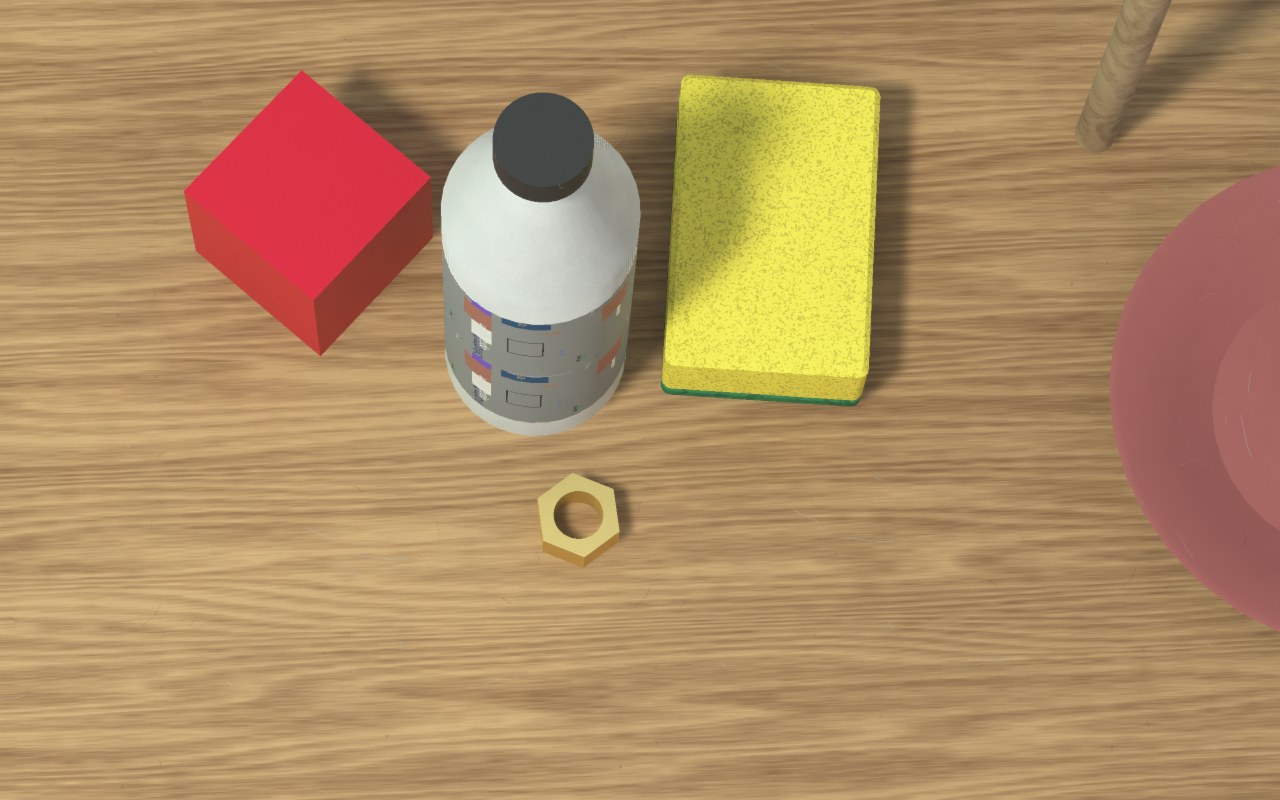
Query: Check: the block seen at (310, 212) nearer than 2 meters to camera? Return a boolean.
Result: True
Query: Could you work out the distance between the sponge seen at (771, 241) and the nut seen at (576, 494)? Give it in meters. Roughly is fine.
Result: About 0.1 meters
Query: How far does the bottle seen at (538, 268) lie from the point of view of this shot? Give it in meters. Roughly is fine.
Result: About 1.2 meters
